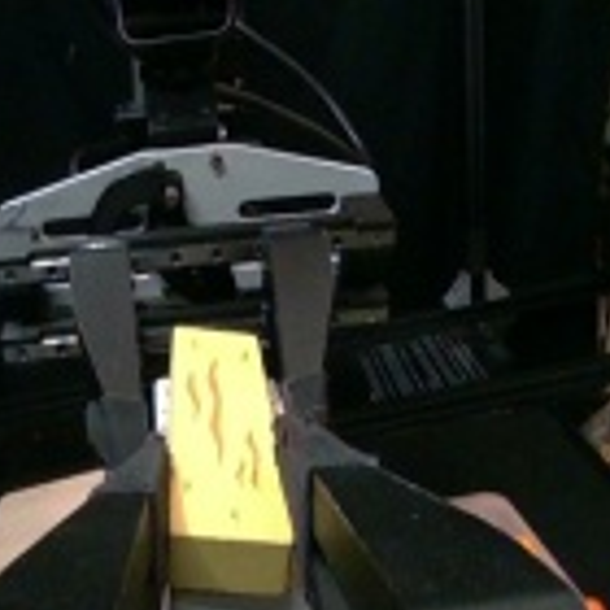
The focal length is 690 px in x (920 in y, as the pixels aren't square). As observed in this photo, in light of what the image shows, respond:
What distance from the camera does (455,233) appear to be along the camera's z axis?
0.940 m

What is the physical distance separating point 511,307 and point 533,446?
25.6 cm

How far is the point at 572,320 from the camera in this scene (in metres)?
0.921

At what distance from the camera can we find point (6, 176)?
822mm

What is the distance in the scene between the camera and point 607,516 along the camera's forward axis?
58.8 cm

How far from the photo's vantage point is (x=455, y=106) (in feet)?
2.951

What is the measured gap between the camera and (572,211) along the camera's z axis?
946mm

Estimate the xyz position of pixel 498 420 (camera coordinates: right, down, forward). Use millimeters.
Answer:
(192, 88, 714)

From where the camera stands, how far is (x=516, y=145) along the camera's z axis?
3.074 ft

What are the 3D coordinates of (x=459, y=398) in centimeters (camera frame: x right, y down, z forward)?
(15.9, 7.5, 74.2)

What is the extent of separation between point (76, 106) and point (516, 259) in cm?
59.3

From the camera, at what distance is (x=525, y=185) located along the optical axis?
93.9 centimetres

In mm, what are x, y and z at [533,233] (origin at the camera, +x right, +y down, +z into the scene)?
(296, -70, 950)

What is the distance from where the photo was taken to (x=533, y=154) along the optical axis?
0.930 metres
